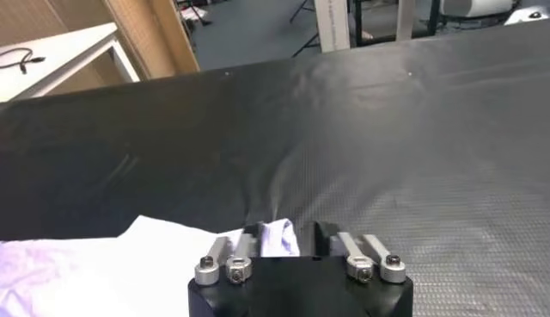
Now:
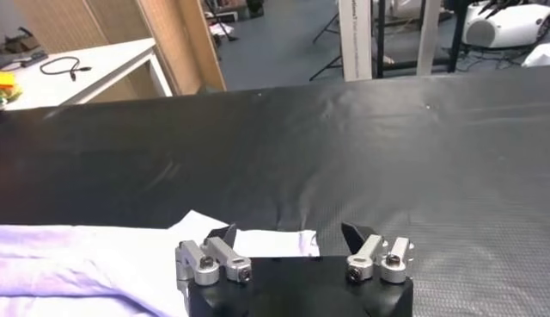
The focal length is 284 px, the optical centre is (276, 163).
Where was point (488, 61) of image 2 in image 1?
[466, 31]
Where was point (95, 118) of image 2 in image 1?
[46, 112]
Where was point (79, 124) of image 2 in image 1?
[27, 120]
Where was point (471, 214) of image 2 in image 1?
[464, 190]
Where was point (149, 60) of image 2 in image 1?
[112, 48]
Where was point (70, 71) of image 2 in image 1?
[20, 64]
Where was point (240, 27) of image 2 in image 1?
[213, 11]
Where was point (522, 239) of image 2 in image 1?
[523, 214]
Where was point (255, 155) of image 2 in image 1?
[221, 140]
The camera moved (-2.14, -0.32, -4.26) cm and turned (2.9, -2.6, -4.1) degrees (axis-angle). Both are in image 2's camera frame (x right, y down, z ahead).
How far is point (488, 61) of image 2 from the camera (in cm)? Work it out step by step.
Match in image 1: (466, 31)
Lens distortion: small
With the camera's turn undone = (466, 31) rotated by (-2.9, 2.6, 4.1) degrees = (490, 59)
Parallax in x = 490 − 488 = 2 px, too small to triangulate
Estimated depth ≈ 207.8 cm
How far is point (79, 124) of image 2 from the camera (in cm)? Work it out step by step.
Match in image 1: (27, 120)
Lens distortion: small
With the camera's turn undone = (27, 120) rotated by (-2.9, 2.6, 4.1) degrees = (54, 119)
Parallax in x = 54 − 79 = -25 px
Pixels from centre = 54 − 276 = -222 px
Depth = (focal length × move right − pixels from centre × move ahead) ÷ parallax = (284 × (-2.14) − (-222) × (-4.26)) ÷ (-25) = (-607.76 − 945.72) ÷ (-25) = -1553.48 ÷ (-25) = 62.1 cm
